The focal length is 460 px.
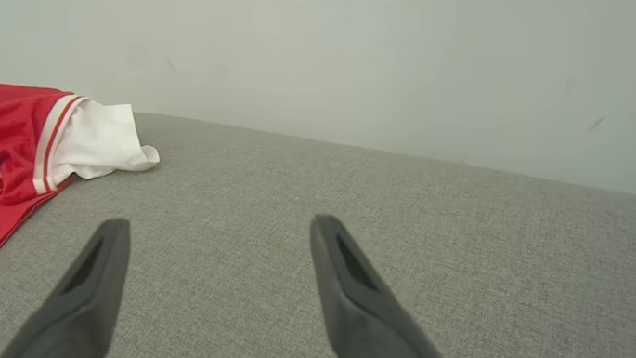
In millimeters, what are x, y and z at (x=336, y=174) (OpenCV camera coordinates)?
(14, -4, 378)

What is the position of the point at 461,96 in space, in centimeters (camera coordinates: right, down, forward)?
(15.3, -9.0, 53.1)

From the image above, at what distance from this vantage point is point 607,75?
1.543ft

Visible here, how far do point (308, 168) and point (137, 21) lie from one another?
455 mm

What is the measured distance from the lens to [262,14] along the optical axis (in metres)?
0.583

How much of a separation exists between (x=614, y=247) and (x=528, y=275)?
65 millimetres

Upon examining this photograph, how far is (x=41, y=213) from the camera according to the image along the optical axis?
33.2cm

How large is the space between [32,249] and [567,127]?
504 millimetres

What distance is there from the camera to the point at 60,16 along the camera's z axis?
736mm

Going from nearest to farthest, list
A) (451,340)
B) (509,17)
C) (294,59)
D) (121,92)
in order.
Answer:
(451,340) → (509,17) → (294,59) → (121,92)

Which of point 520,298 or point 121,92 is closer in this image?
point 520,298

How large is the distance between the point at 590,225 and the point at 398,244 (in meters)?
0.125

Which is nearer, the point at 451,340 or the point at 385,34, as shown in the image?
the point at 451,340

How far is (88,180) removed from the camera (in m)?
0.374

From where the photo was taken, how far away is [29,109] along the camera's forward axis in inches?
14.37

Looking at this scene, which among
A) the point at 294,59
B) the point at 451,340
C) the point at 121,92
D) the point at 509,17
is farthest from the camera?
the point at 121,92

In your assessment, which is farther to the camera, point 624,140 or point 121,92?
point 121,92

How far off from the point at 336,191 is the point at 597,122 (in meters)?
0.295

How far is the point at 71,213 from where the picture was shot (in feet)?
1.084

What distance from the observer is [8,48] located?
2.751ft

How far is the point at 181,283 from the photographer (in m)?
0.263

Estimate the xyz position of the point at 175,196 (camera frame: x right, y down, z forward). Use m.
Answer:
(-0.111, 0.014, 0.346)

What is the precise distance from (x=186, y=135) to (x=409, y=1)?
27.6 centimetres
